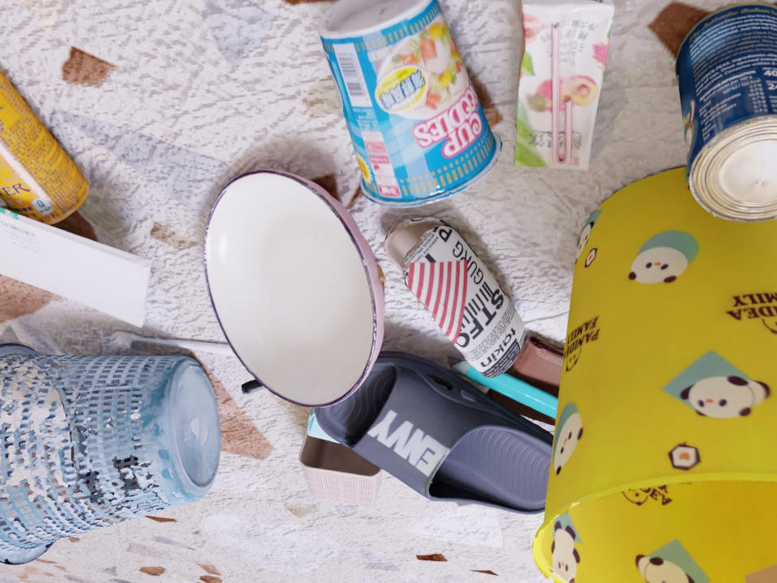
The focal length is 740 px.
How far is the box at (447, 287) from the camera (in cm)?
62.9
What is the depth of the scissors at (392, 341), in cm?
71.0
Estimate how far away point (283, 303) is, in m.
0.572
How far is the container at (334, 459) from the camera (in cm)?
84.5
